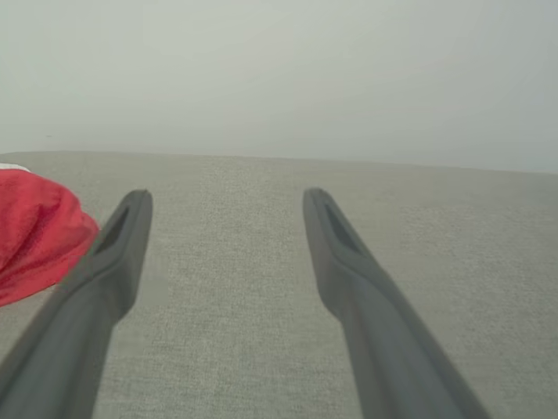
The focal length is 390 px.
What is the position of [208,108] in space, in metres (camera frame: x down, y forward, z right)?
(-0.176, 0.647, -0.123)

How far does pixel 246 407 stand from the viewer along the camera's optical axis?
0.22 metres

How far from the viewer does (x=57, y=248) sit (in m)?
0.27

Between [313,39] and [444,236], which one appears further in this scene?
[313,39]

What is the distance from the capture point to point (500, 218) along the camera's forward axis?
397mm

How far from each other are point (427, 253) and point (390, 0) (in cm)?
42.8

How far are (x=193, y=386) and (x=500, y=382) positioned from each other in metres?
0.18

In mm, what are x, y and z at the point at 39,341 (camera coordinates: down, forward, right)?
(23, 63, -41)

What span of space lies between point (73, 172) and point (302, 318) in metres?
0.32

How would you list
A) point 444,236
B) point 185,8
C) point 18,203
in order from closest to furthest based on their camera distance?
point 18,203 → point 444,236 → point 185,8

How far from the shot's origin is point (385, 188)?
1.428 feet

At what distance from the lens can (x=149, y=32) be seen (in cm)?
57.6

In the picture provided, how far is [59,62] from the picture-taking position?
1.945 feet

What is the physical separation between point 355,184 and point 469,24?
0.37 metres

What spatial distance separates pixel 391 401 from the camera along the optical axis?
0.06 metres

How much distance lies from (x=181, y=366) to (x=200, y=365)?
11 mm

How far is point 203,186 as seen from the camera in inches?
16.08

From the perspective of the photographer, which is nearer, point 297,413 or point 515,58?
point 297,413

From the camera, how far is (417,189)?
1.436 ft

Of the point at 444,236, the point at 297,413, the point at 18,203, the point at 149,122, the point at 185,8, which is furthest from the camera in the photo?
the point at 149,122

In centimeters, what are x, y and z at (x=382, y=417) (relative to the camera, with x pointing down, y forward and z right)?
(3.1, 6.2, 1.5)

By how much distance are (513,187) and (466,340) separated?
10.77 inches

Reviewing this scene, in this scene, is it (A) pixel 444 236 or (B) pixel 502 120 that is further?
(B) pixel 502 120
